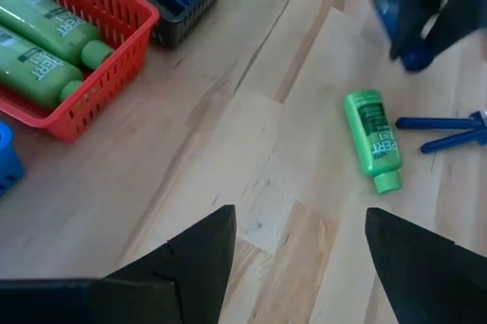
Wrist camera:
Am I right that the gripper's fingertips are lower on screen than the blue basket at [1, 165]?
Yes.
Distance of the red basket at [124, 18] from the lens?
22.6cm.
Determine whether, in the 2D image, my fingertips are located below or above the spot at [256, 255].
Above.
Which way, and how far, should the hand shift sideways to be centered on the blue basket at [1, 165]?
Left by 16.9cm.
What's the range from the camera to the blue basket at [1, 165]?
17.0cm.
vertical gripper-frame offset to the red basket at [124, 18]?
Up by 8.6cm.
